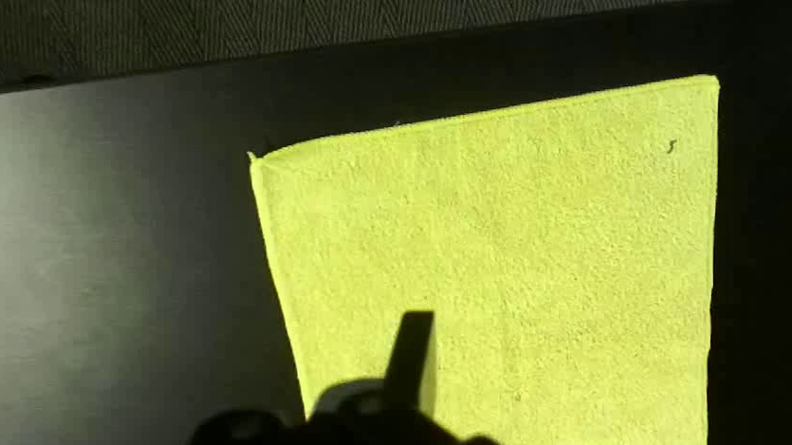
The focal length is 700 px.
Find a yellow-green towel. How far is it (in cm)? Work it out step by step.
Pixel: (517, 217)
Endpoints: (293, 350), (711, 280)
Apparent size = sqrt((711 - 293)^2 + (350 - 280)^2) = 424 px
Real size ≈ 31.5 cm
Distance = focal length * real size / apparent size = 700 * 31.5 / 424 = 52.0 cm
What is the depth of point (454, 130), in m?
0.46
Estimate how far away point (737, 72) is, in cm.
47.2
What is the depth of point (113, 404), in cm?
50.0
